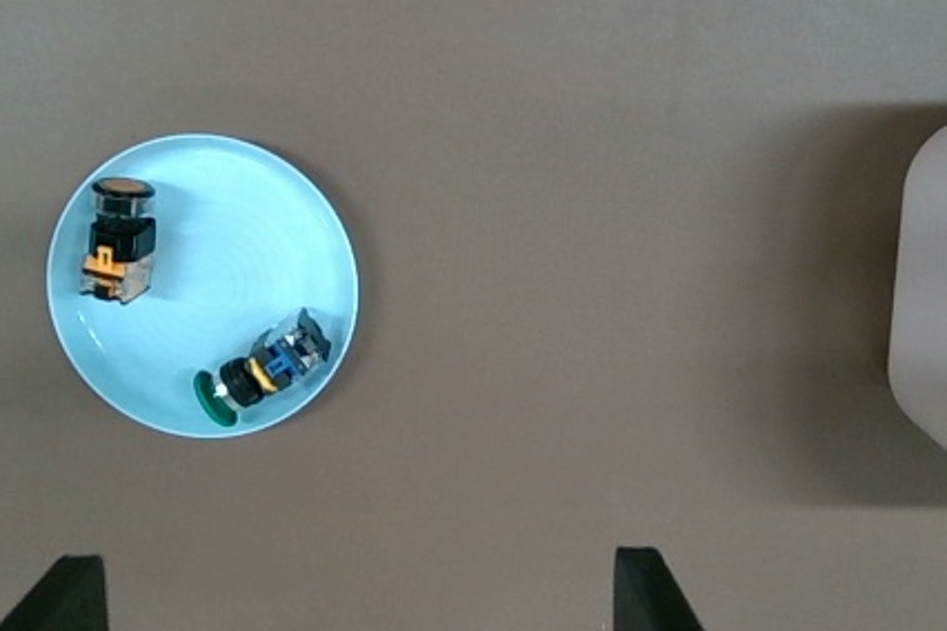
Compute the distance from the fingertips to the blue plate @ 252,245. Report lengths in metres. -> ~0.375 m
